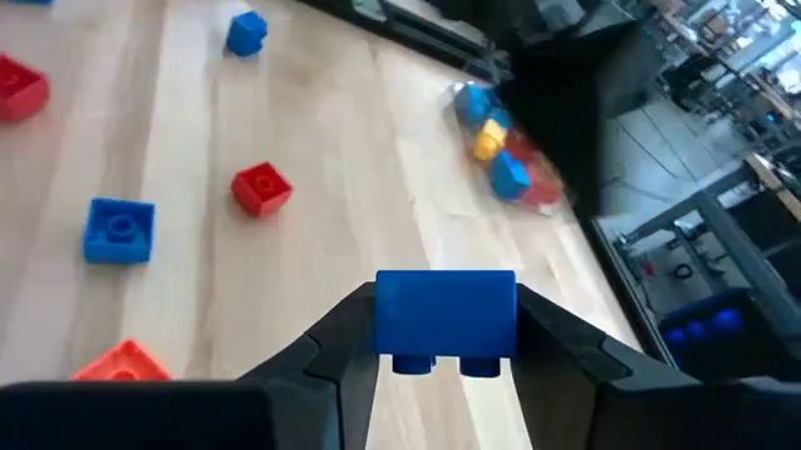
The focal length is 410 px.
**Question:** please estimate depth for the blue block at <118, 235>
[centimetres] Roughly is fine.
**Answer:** 23cm or so.

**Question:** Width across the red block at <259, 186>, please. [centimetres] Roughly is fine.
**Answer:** Close to 4cm.

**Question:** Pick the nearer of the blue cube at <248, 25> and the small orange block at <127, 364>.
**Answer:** The small orange block, it seems.

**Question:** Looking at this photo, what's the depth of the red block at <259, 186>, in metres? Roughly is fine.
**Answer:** Somewhere near 0.30m.

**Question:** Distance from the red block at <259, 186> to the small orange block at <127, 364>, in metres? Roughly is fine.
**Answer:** The distance is about 0.15m.

